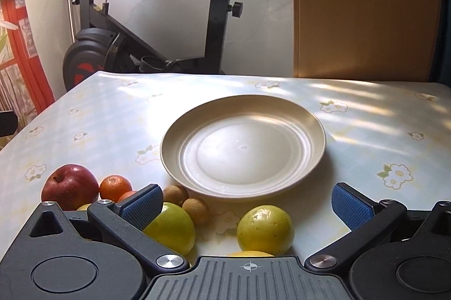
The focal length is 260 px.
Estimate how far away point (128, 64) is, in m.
0.972
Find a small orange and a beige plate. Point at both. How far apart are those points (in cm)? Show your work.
Small orange: at (115, 186), depth ≈ 24.7 cm
Beige plate: at (237, 147), depth ≈ 32.7 cm
Difference across the image ≈ 13.3 cm
Depth difference = 32.7 - 24.7 = 8.0 cm
Distance = √(difference across the image² + depth difference²) = √(13.3² + 8.0²) = 15.5 cm
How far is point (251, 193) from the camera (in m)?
0.261
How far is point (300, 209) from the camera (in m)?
0.246
